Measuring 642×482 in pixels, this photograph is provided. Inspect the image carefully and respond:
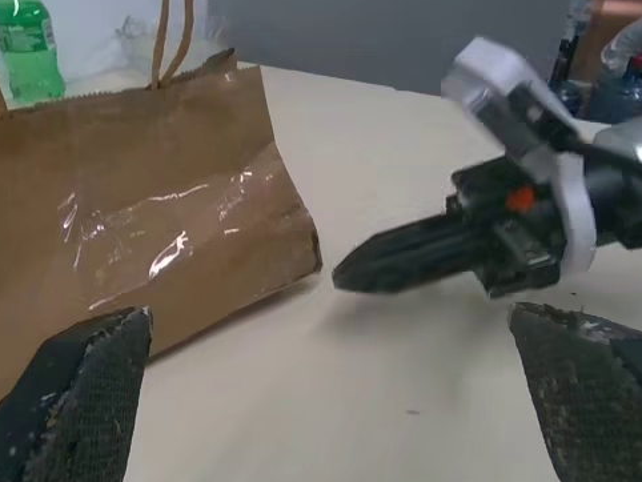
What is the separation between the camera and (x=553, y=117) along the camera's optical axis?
21.2 centimetres

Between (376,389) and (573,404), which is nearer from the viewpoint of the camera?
(573,404)

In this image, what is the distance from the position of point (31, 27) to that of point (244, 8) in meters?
0.388

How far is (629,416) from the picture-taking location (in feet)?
0.229

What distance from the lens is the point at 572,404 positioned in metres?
0.083

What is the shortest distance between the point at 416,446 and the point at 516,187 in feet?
0.412

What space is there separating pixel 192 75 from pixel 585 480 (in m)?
0.248

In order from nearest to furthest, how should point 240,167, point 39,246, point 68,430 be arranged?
1. point 68,430
2. point 39,246
3. point 240,167

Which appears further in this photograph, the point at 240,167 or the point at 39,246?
the point at 240,167

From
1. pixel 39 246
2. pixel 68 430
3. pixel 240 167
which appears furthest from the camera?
pixel 240 167

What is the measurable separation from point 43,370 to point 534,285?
0.223 meters

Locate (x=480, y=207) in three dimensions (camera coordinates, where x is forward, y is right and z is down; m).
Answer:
(0.248, 0.073, -0.015)

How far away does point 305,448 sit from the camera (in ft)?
0.758

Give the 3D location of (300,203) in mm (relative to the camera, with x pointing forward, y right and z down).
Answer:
(312, -13, -22)

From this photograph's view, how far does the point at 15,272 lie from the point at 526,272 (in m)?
0.223

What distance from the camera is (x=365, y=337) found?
29.8 cm

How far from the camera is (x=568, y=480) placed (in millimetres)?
83

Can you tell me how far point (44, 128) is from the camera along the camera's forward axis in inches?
8.71

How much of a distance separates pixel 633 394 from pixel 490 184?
7.49 inches

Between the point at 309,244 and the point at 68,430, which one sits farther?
the point at 309,244

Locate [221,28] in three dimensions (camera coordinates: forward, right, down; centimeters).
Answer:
(82.0, -15.3, -32.5)

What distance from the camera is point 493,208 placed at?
0.246 meters

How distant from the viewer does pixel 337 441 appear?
0.236 meters
